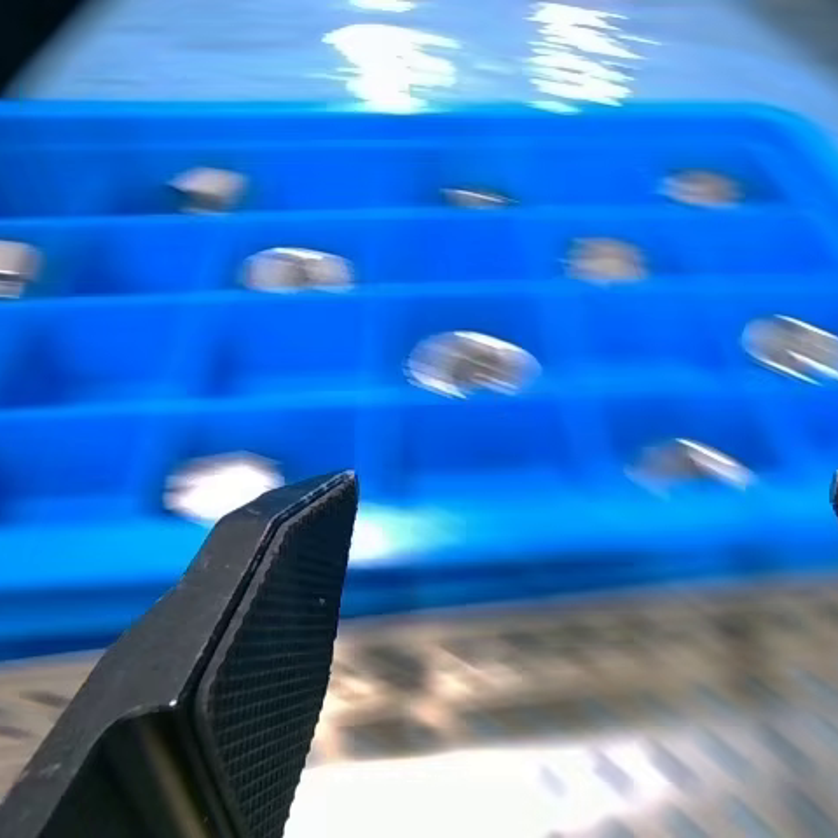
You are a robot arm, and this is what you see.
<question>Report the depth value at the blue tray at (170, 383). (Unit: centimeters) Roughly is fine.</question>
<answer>21 centimeters</answer>
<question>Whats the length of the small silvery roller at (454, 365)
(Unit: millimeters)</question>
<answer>41 millimeters</answer>
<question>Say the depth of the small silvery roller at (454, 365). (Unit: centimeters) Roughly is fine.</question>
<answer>21 centimeters</answer>
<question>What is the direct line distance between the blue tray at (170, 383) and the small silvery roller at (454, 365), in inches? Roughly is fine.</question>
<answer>4 inches</answer>
